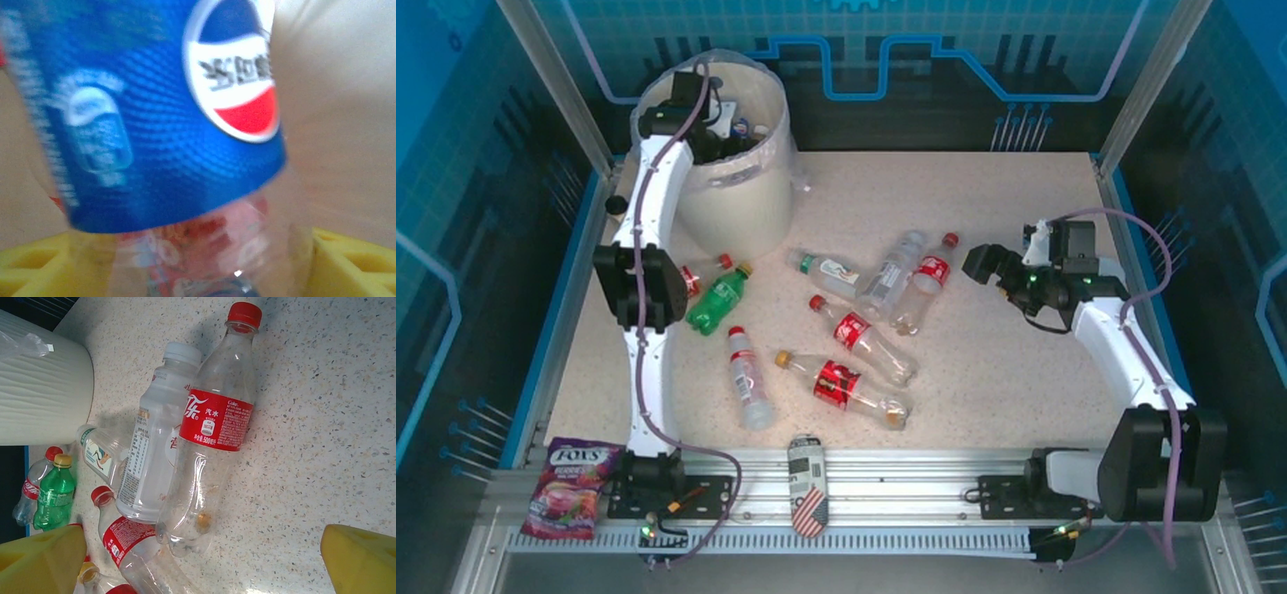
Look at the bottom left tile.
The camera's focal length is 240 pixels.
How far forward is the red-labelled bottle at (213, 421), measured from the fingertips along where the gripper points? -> Roughly 12.7 cm.
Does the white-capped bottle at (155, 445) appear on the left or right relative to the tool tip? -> That's left.
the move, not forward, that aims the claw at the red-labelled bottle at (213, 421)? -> Needs 1.1 cm to the right and 0.1 cm up to point at the red-labelled bottle at (213, 421).
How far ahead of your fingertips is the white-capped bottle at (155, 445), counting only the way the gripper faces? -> 15.9 cm in the pointing direction.
